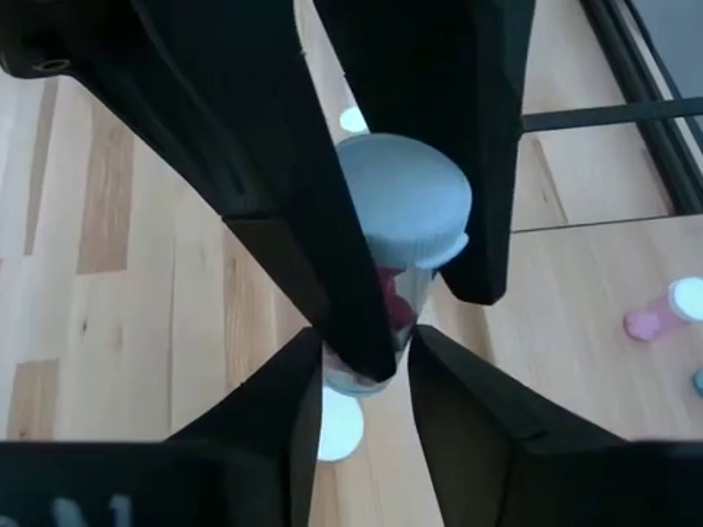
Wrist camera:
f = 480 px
In camera coordinates, the surface at (34,72) has a depth of 0.070 m.
The surface at (38,135) and the small medicine bottle located at (393,256) are 0.531 m apart.
The small medicine bottle located at (393,256) lies at roughly 0.077 m from the camera.
